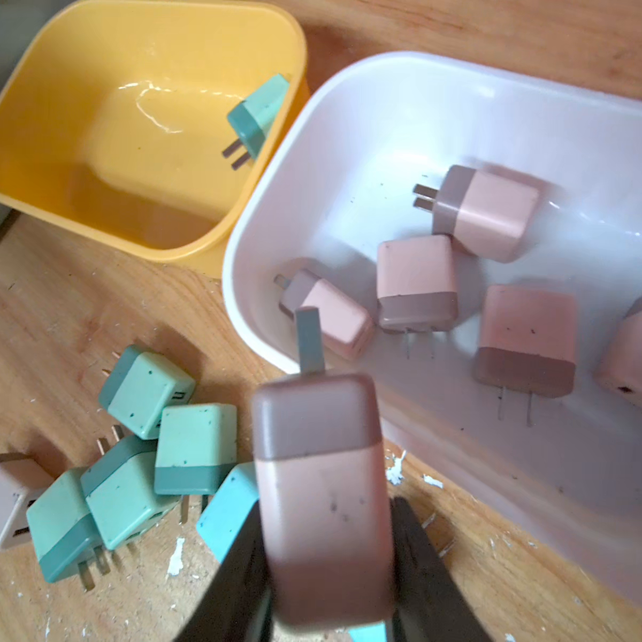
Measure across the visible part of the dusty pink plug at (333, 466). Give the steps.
Real span ≈ 2.6 cm
Edge pixels: (257, 475), (383, 461)
Span in pixels = √((383 − 257)² + (475 − 461)²) = 127 px
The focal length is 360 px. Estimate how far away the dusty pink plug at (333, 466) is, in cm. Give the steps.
Distance = focal length × real span / span in pixels = 360 × 2.6 / 127 = 7.4 cm
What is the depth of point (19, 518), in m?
0.230
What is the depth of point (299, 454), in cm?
7.2
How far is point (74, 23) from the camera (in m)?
0.283
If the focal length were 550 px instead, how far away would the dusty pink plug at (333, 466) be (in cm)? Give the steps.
Distance = focal length × real span / span in pixels = 550 × 2.6 / 127 = 11.3 cm
